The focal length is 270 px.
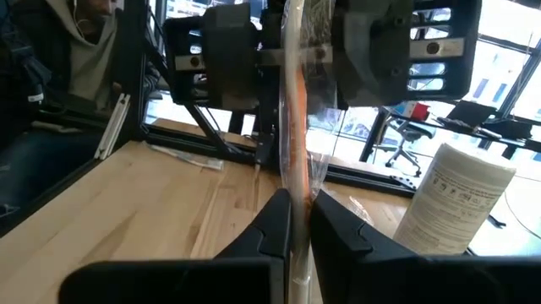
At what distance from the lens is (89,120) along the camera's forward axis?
64.3 centimetres

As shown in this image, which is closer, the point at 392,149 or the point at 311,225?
the point at 311,225

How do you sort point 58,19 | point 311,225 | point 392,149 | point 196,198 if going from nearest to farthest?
point 311,225 → point 196,198 → point 58,19 → point 392,149

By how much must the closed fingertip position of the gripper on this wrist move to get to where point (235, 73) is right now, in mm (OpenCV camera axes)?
(-35, -66, 55)

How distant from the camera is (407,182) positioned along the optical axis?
0.747 m

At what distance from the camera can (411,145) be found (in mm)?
3236

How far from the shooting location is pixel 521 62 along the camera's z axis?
347.1cm

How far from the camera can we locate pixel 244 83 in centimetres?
16.6

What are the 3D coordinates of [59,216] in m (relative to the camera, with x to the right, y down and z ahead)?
(-0.309, 0.093, 0.385)

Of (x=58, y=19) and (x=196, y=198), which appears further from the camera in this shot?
(x=58, y=19)

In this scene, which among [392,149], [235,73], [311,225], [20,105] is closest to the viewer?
[311,225]

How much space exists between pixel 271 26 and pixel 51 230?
1.307ft

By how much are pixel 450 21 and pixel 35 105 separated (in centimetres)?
80.4

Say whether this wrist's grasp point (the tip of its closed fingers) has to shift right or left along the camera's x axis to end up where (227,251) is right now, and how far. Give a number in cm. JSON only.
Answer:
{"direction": "left", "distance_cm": 2.1}

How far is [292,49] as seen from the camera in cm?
9.7

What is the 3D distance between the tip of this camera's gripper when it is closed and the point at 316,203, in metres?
0.020

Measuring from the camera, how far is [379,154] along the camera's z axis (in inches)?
130.38

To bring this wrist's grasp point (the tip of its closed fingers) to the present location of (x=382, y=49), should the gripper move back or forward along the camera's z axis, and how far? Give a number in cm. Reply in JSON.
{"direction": "forward", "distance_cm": 3.9}

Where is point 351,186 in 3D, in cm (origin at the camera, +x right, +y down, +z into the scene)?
(19.3, 8.9, 70.0)

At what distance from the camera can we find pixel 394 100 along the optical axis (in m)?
0.156

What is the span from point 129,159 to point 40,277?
29.5 cm

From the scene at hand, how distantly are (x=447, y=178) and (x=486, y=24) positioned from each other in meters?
3.941

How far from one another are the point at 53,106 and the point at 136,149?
0.805 ft

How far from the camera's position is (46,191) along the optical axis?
0.424m

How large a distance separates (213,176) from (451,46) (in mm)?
500

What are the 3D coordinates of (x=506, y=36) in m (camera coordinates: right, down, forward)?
(2.829, -1.409, 3.306)
